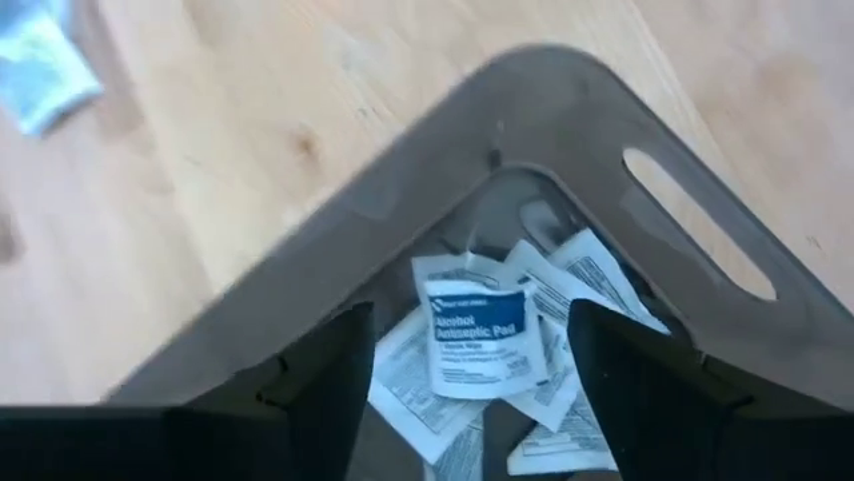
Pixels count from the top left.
Judging by the image, how wide do you think the white printed packet at <485, 340> is? Report lengths in m.
0.043 metres.
